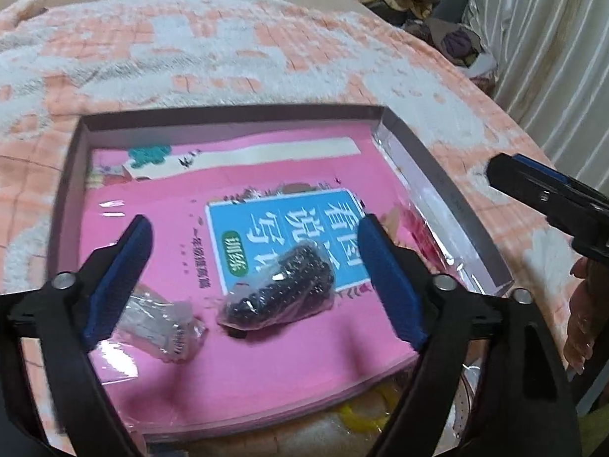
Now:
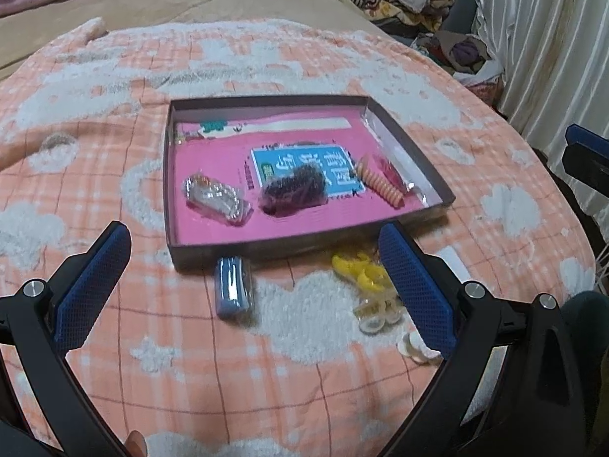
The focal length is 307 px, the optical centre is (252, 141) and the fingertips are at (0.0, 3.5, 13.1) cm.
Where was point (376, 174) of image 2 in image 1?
[403, 241]
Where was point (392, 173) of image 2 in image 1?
[426, 237]
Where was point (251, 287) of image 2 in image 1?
out of view
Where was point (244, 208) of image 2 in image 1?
[191, 336]
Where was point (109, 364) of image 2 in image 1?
out of view
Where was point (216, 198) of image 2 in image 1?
[144, 318]
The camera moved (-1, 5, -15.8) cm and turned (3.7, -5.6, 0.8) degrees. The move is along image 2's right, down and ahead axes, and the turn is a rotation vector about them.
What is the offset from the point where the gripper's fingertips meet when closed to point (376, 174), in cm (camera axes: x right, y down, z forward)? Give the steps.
In image 1: (403, 241)
Lens distortion: too large to triangulate
Depth ≈ 33.7 cm
Right of the camera ≈ 14.4 cm
Down from the camera ≈ 3.9 cm
Offset = (right, down, depth) - fingertips = (14.4, 3.9, 33.7) - (0.0, 3.5, 13.1) = (14.4, 0.4, 20.6) cm
Between the fingers? no
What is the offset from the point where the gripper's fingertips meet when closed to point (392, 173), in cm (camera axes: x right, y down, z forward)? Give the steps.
In image 1: (426, 237)
Lens distortion: too large to triangulate
Depth ≈ 34.1 cm
Right of the camera ≈ 16.8 cm
Down from the camera ≈ 3.9 cm
Offset = (right, down, depth) - fingertips = (16.8, 3.9, 34.1) - (0.0, 3.5, 13.1) = (16.8, 0.4, 21.0) cm
Between the fingers? no
